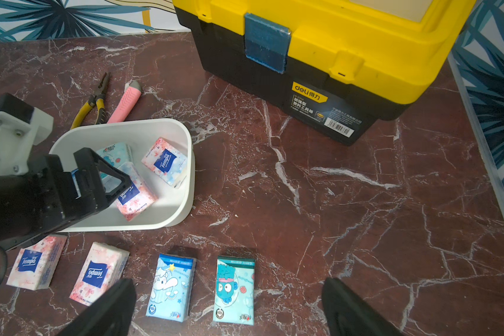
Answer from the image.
How far into the scene is the toolbox at x=347, y=40, counting from the camera?
a: 6 centimeters
b: 39 centimeters
c: 21 centimeters
d: 11 centimeters
c

How far into the scene is the pink bar at x=125, y=102, counting from the camera?
a: 20 centimeters
b: 41 centimeters
c: 10 centimeters
d: 5 centimeters
b

How far into the scene is the box at x=132, y=123, counting from the camera?
a: 61 centimeters
b: 33 centimeters
b

How far do I shift left or right to line up with the toolbox at x=347, y=40?
a: left 12 centimeters
b: right 12 centimeters
b

Please tell me if, in the camera image, the end effector must shift up or down to be aimed at the toolbox at x=347, y=40.
a: up
b: down
a

What's the vertical misalignment between the gripper heading and the box at x=132, y=123, seen in the wrist cam? No need to be exact.
up 1 centimeter

Homework: in the wrist camera image, how far above or below the gripper axis is the pink bar at x=125, y=102?
a: down 3 centimeters
b: up 3 centimeters
b

Q: lateral offset of the pink bar at x=125, y=102 from the end effector's fingertips.
a: right 21 centimeters
b: left 21 centimeters
b

